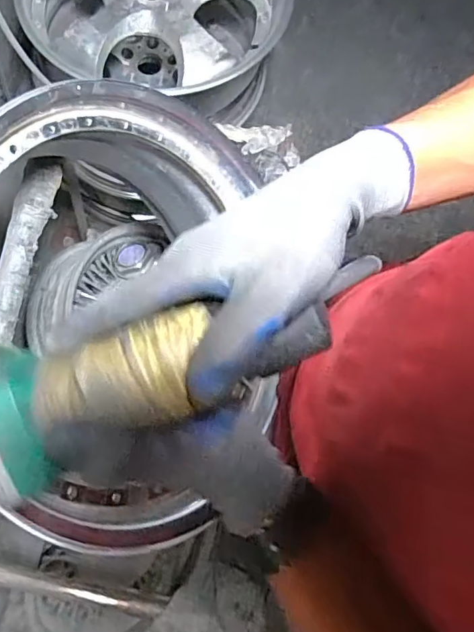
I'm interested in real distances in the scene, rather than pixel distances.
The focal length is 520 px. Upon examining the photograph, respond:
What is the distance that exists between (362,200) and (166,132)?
328mm

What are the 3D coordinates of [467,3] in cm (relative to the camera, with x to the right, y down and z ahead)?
(66.5, -95.7, 160.8)

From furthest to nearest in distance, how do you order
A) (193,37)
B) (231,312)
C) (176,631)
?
(193,37) → (176,631) → (231,312)

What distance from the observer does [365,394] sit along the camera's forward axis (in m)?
0.369

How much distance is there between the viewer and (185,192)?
64.1 centimetres

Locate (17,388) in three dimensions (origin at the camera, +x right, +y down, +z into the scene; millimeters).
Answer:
(-125, 38, 284)

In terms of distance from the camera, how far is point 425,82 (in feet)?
4.770

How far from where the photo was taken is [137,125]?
1.754 feet

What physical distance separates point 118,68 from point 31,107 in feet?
2.261

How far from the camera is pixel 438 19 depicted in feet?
5.303

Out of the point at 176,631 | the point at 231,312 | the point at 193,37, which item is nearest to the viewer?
the point at 231,312

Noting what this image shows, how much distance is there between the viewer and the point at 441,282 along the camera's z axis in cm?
33.0

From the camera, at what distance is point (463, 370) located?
0.956ft

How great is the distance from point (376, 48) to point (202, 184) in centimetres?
129.8

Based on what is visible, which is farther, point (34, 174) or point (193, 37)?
point (193, 37)

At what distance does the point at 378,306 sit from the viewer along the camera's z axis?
15.63 inches

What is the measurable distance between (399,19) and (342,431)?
162.6 centimetres

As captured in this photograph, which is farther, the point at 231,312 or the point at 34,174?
the point at 34,174

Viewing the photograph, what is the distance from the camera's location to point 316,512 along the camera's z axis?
0.372 meters

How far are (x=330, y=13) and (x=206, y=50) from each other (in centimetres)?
92.4

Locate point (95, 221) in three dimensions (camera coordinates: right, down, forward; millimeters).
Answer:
(-389, -264, 1336)

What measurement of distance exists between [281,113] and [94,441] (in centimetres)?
127.7

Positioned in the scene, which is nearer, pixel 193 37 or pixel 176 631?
pixel 176 631
